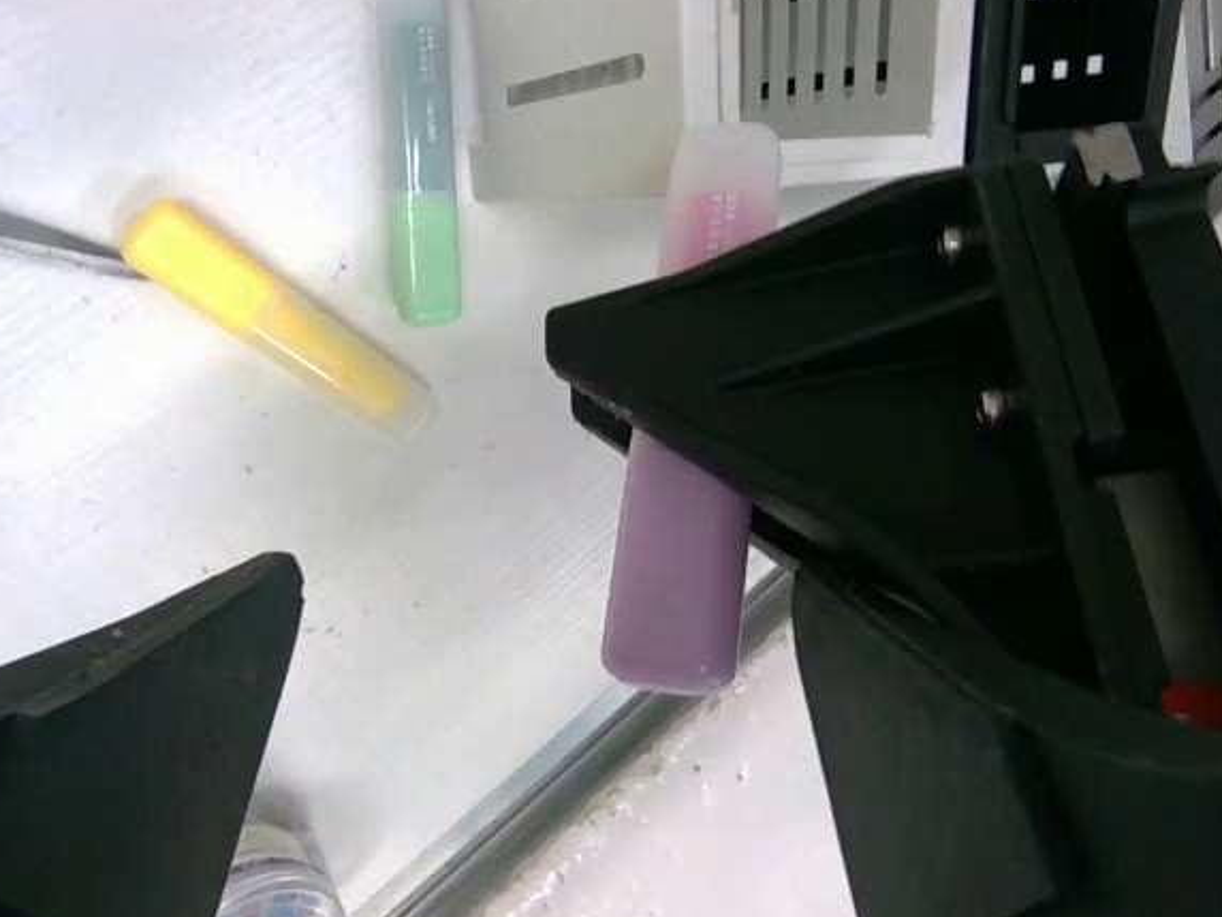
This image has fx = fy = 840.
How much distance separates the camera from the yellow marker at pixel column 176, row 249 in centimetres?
Around 25.1cm
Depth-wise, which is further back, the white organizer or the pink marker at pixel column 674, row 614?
The white organizer
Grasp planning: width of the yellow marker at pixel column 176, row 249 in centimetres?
Around 2.0cm
